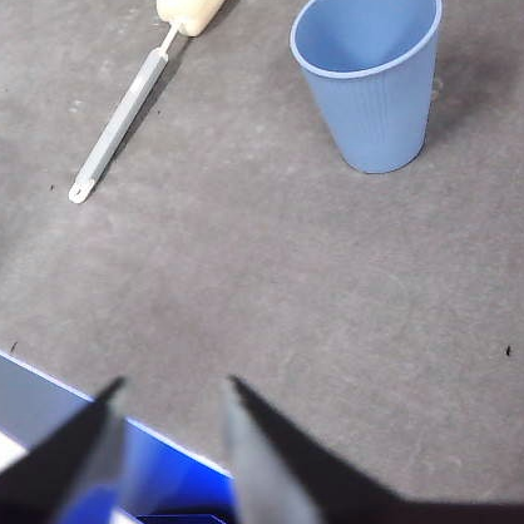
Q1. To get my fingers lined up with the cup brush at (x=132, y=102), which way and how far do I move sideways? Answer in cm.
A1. 4.1 centimeters left

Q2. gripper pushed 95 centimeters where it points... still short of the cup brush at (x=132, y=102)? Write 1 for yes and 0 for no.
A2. 0

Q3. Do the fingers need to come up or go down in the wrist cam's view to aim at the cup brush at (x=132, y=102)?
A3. up

